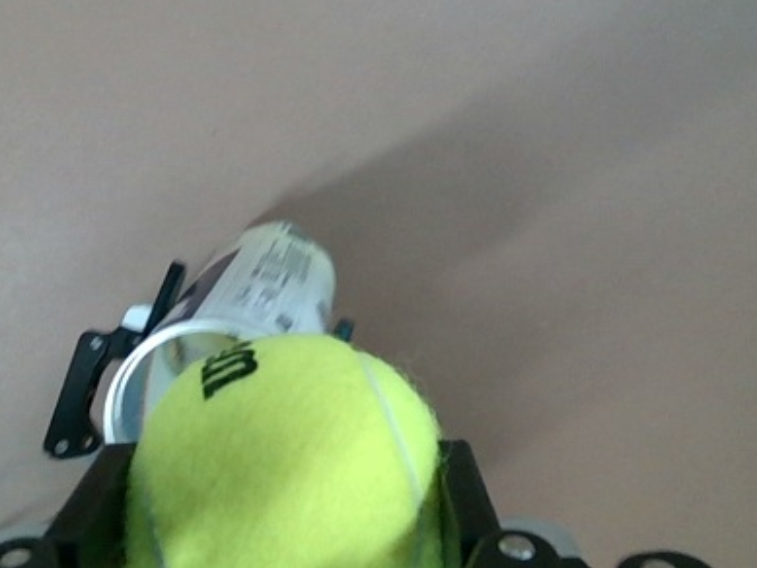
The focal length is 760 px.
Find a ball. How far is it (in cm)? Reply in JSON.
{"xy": [287, 500], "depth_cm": 12.7}
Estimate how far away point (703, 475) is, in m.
0.482
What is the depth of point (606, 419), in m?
0.478
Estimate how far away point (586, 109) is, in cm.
44.3
